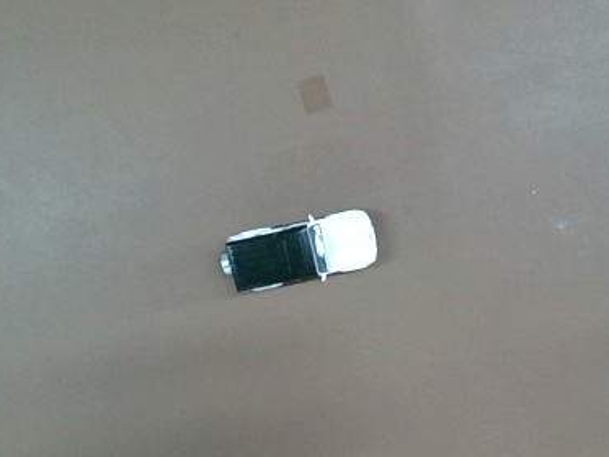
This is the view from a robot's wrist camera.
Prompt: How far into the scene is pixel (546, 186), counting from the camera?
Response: It's 544 mm away.

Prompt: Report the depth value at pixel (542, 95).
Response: Depth: 541 mm.

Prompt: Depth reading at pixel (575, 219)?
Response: Approximately 542 mm.

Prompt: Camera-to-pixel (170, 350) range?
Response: It's about 599 mm away.

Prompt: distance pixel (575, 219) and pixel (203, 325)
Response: Best guess: 351 mm.

